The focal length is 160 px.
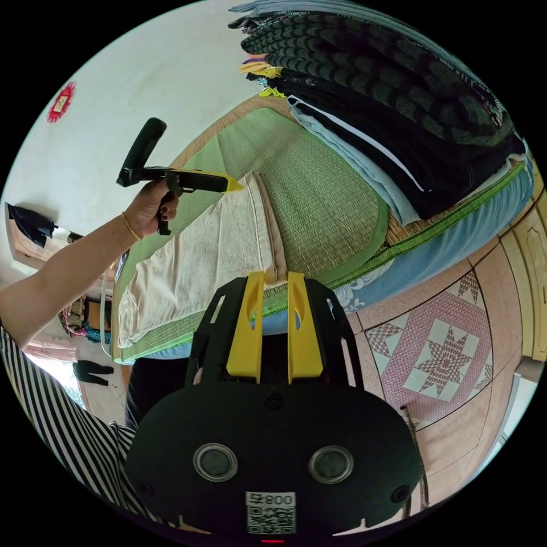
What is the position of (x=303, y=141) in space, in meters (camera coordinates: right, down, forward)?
(0.077, -0.392, 0.358)

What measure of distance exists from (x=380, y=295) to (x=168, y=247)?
70.7cm

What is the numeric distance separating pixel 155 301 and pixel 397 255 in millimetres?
740

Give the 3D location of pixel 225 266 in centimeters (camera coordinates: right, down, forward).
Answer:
(-12.5, -2.8, 37.9)

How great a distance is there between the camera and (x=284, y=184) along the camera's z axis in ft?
1.156

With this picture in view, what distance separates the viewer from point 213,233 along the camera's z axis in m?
0.429

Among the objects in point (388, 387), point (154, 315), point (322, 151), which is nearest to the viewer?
point (322, 151)

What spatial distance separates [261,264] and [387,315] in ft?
3.236

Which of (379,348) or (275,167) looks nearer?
(275,167)

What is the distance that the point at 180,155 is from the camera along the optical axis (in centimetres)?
82.3

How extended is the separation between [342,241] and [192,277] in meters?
0.402

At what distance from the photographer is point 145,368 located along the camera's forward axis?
525 mm

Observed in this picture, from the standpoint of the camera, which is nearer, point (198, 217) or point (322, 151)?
point (322, 151)

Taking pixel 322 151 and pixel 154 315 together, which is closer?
pixel 322 151

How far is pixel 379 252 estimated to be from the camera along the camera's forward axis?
9.21 inches

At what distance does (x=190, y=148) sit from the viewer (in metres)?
0.776

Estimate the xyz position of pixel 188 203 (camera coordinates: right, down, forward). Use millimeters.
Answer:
(-365, -306, 566)

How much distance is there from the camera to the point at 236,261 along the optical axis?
36.5cm

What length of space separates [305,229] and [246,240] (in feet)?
0.461

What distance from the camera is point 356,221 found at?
25.9 centimetres

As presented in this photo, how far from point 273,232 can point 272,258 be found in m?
0.064

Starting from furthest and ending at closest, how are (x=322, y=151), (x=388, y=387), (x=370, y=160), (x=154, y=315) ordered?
(x=388, y=387)
(x=154, y=315)
(x=322, y=151)
(x=370, y=160)

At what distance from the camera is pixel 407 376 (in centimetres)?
73.9
